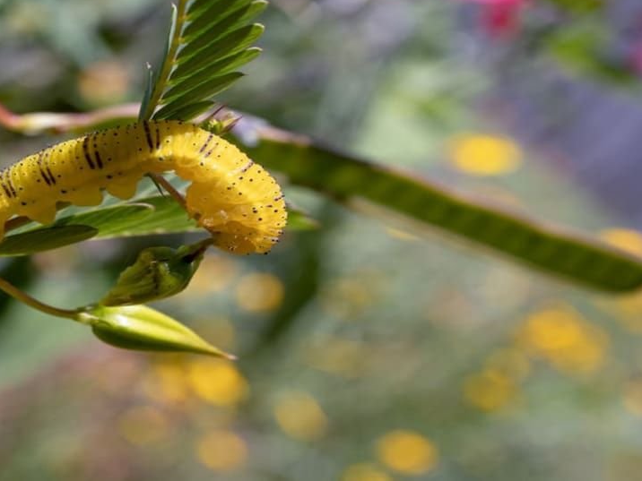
Input: Quick sanity check: the green seed pod near <145, 330> more than 20 cm out from the camera?
Output: no
Input: At what distance from the camera does the green leaf near <35, 241> appear, in cm?
Output: 10.0 cm
Input: Roughly how far is the green seed pod near <145, 330> from the curved seed pod near <156, 275> in the actual scene, in cm?
Output: 0.6 cm
Input: How far from the green leaf near <35, 241> is the caterpillar body segment near <105, 169>, in cm?
Output: 0.7 cm
Input: What distance separates the spot at <23, 177> from the spot at <207, 30>, in cm?
Output: 1.6 cm
Input: Checking: how far is the curved seed pod near <156, 275> from my camera right now, in cm?
Output: 9.6 cm
Input: Say which is nearer to the lens: the spot at <377, 185> or the spot at <23, 177>.
Output: the spot at <23, 177>
Input: Depth reading at the spot at <241, 22>, in cm?
Output: 9.6 cm
